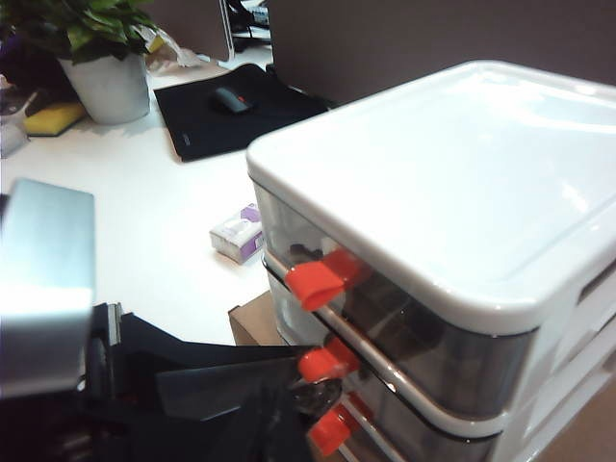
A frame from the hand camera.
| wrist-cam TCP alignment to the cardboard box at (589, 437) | Right by 153 mm, down by 132 mm |
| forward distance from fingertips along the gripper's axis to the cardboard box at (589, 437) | 80 mm |
